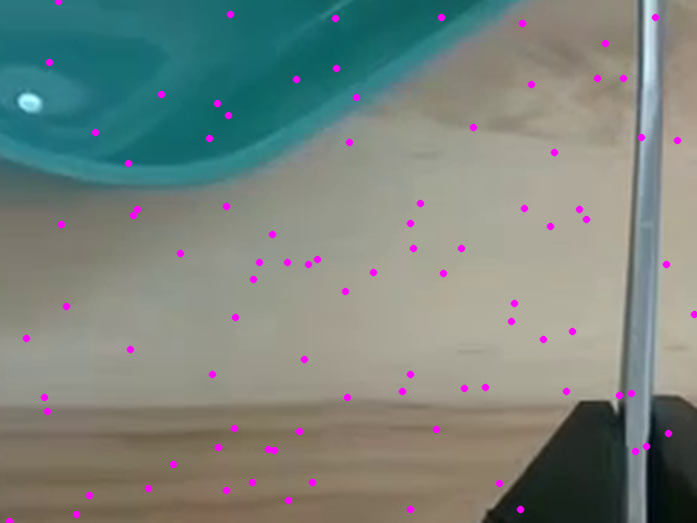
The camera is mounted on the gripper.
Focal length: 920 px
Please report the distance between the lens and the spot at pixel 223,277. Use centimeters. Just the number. 16.3
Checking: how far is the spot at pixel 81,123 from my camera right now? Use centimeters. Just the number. 15.5
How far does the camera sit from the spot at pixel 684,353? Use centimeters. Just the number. 20.5
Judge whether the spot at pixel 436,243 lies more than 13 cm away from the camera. Yes.
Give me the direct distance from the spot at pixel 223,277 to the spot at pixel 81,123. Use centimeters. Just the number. 3.2
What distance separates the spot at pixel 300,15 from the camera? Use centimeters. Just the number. 17.3
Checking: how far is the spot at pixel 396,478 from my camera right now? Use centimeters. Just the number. 17.1
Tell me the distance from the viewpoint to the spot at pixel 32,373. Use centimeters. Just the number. 15.0
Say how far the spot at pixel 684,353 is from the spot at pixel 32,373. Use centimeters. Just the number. 13.6
